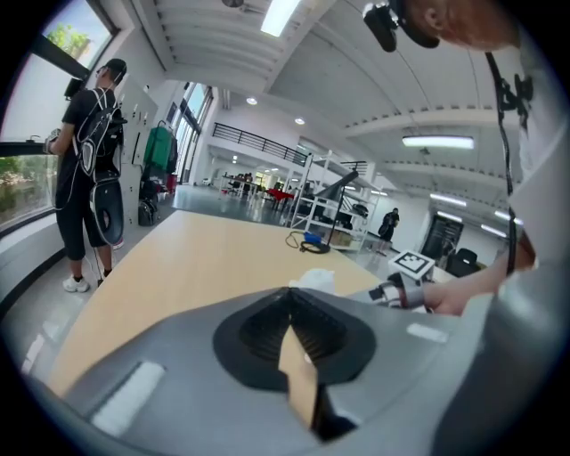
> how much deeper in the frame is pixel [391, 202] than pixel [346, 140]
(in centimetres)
255.3 centimeters
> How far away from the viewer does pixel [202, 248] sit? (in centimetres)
42.6 centimeters
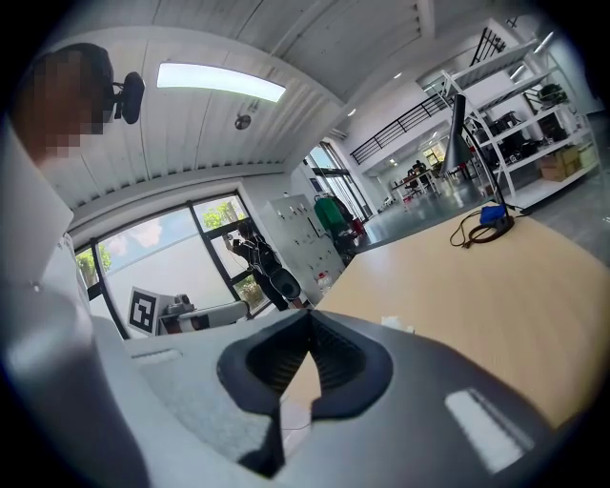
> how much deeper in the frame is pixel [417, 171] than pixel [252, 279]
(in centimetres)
115.5 centimeters
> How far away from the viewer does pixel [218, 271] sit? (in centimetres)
193.4 centimeters
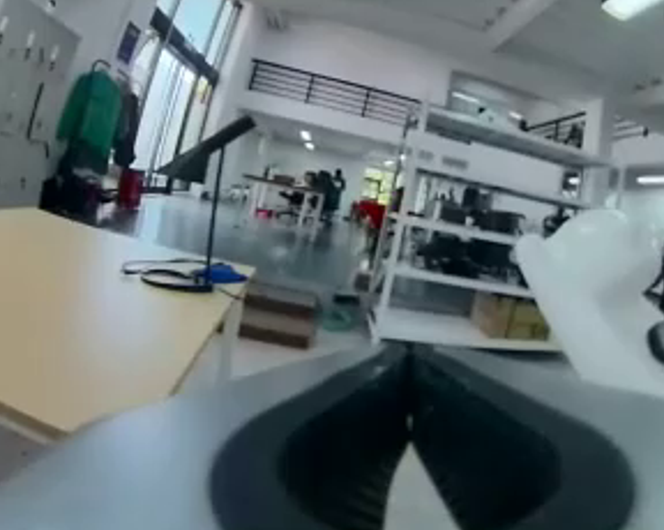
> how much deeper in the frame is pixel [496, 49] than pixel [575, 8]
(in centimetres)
72.6 centimeters
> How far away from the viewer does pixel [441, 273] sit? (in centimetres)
259.1 centimeters
